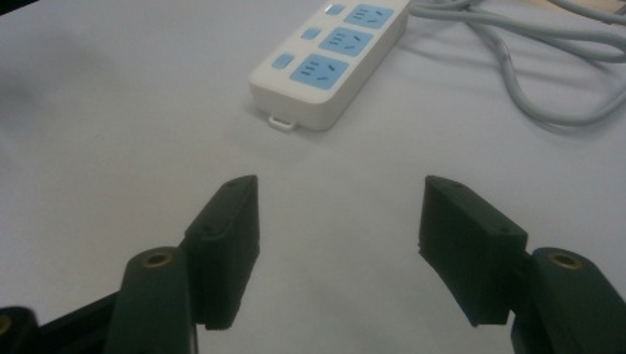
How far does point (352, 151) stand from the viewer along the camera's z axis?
230 mm

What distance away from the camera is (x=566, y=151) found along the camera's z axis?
0.215 metres

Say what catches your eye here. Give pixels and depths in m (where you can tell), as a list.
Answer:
- power strip [331,61]: 0.244 m
- cable [511,74]

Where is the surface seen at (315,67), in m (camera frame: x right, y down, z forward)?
(0.002, -0.082, 0.241)

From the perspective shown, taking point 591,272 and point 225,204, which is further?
point 225,204

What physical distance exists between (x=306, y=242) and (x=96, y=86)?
26.1cm

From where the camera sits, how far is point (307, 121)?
23.6cm

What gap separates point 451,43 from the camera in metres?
0.294

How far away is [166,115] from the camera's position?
0.882 ft

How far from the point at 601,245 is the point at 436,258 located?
0.504ft

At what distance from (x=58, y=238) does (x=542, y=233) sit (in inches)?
11.78

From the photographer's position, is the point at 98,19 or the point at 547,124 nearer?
the point at 547,124

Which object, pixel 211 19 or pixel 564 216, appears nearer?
pixel 564 216

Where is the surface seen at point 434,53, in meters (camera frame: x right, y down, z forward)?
(0.110, -0.111, 0.287)

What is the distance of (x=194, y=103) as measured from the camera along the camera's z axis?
27.5cm

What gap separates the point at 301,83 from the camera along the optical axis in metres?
0.232

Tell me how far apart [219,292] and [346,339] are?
112mm

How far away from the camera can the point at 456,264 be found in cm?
8.0
